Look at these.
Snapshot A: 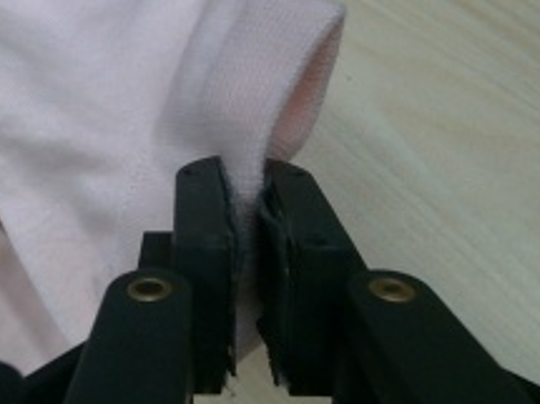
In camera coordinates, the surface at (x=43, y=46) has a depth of 123 mm.
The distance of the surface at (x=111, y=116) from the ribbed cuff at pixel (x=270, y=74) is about 34 mm.
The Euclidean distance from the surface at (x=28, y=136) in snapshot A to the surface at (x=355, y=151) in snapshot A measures 118 mm.
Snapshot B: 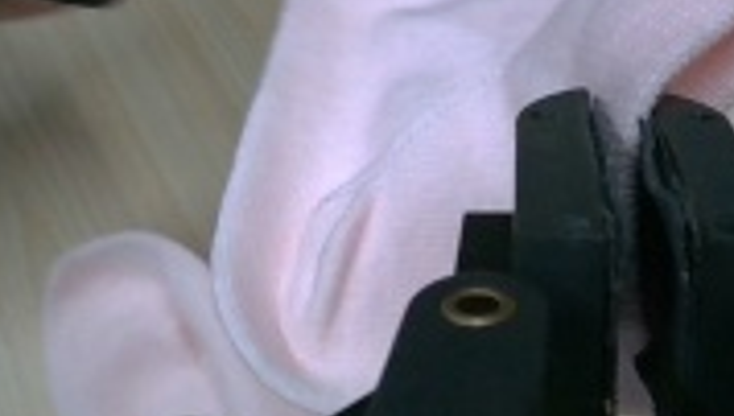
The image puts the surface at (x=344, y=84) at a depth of 181 mm.
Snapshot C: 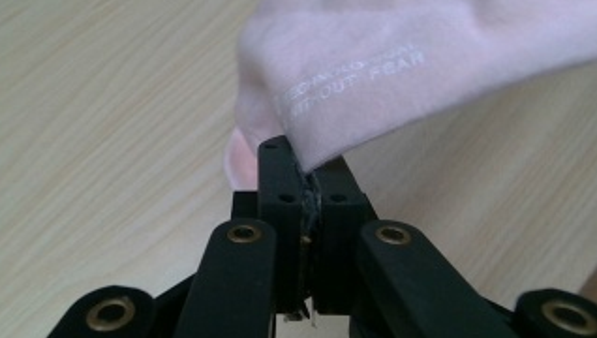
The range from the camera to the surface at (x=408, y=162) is 174 mm.
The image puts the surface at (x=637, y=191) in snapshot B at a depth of 93 mm.
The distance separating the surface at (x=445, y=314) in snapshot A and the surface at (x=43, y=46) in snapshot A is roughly 105 mm.
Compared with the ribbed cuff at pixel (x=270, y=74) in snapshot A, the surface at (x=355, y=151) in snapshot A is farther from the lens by 98 mm.
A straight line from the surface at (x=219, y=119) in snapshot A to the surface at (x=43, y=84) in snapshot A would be 44 mm long.
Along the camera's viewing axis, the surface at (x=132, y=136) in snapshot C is 202 mm out.
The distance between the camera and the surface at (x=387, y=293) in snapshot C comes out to 64 mm.
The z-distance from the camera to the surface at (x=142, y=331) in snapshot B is 254 mm.
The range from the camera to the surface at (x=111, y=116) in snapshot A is 106 mm.
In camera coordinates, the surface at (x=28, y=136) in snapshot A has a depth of 105 mm.
